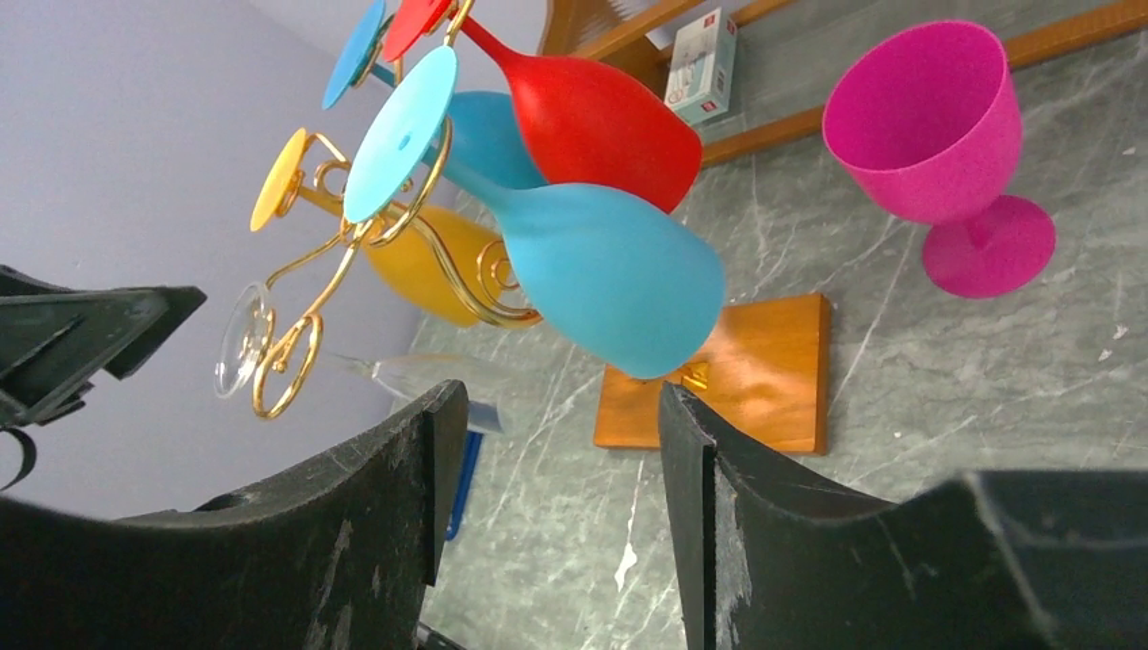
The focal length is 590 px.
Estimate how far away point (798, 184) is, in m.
0.513
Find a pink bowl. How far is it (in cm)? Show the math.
Pixel: (922, 129)
Opposite edges: (873, 49), (999, 192)
Size in the image = √((999 − 873)² + (192 − 49)²) = 191 px
Real size ≈ 9.7 cm
Depth = focal length × real size / size in the image = 590 × 9.7 / 191 = 30.0 cm
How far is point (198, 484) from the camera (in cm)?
72.4
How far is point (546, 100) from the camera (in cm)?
30.9
